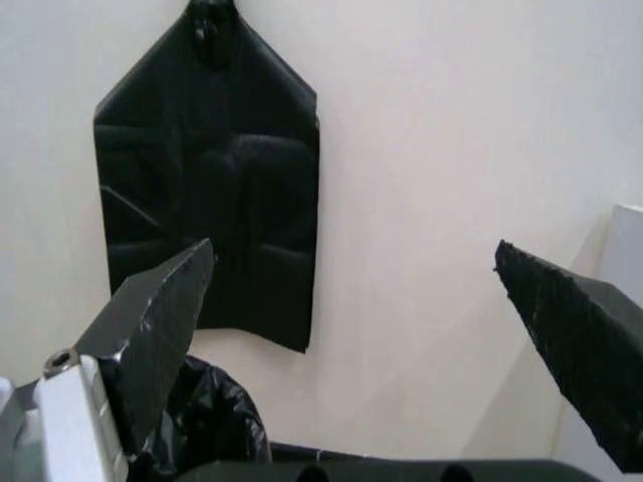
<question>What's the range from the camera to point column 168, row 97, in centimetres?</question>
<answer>43.4</answer>
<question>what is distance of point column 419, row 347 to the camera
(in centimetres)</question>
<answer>51.4</answer>
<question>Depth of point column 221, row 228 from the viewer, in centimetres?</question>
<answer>47.3</answer>
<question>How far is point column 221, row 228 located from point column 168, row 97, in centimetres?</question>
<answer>14.9</answer>
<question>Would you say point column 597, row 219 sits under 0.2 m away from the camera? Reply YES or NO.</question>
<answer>NO</answer>
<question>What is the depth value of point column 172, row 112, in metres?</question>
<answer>0.438</answer>
